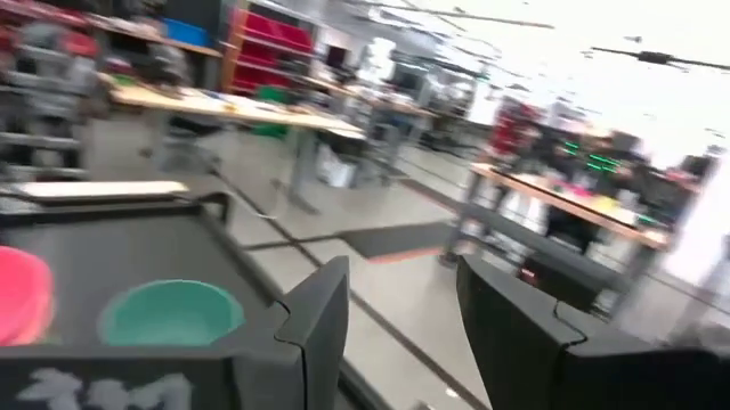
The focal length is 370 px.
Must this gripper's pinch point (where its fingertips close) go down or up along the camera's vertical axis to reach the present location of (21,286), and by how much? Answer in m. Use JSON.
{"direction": "down", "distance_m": 0.047}

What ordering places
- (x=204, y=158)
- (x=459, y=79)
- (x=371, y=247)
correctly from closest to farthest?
(x=371, y=247), (x=204, y=158), (x=459, y=79)

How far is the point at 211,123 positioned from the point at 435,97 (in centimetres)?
317.4

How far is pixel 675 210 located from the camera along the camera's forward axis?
248.1cm

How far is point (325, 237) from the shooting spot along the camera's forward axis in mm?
2774

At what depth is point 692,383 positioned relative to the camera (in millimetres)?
37

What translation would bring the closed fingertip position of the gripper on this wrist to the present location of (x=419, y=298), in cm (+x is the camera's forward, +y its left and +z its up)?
(224.1, -32.3, -57.3)

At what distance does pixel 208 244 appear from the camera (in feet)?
2.451

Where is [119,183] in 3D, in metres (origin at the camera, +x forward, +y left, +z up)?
(0.862, 0.585, 0.053)

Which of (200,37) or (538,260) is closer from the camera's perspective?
(538,260)

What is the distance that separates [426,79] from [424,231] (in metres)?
2.670

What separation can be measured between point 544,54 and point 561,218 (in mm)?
2598

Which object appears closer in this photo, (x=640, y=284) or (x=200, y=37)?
(x=640, y=284)

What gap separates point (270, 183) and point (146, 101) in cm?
152.3

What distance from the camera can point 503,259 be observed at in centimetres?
274.3

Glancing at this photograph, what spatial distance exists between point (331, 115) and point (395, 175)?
1.874m

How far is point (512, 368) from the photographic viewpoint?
73 mm

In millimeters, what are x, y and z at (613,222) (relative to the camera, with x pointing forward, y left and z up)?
(2117, -1428, -94)

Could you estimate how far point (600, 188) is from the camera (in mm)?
2646

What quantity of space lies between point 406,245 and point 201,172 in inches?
75.48

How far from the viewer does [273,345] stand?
0.057 metres

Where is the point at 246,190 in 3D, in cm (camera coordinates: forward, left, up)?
(318.4, 103.9, 13.6)

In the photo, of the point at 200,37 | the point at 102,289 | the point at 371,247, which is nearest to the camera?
the point at 102,289

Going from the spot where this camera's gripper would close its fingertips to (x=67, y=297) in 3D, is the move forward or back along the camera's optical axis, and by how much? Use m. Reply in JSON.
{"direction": "forward", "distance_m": 0.411}

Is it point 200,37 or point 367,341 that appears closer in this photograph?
point 367,341

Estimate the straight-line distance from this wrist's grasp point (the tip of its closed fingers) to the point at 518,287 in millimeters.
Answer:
37

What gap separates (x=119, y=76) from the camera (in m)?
2.291
